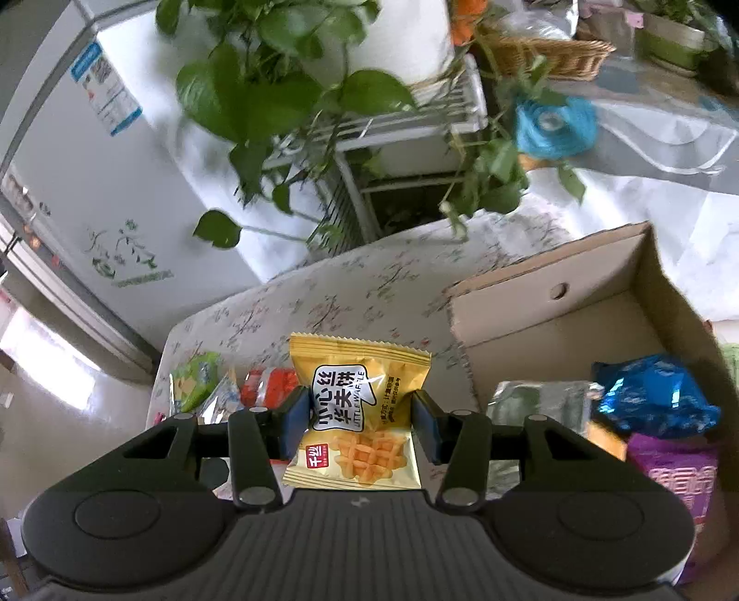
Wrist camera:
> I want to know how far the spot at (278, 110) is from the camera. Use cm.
approximately 23.0 centimeters
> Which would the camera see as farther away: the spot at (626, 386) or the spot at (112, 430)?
the spot at (112, 430)
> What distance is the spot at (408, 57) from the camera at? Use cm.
approximately 25.6 centimeters
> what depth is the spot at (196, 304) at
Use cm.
approximately 53.3 centimeters
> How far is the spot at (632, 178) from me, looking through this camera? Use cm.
approximately 31.1 centimeters
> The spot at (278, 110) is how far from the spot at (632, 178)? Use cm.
approximately 42.2 centimeters
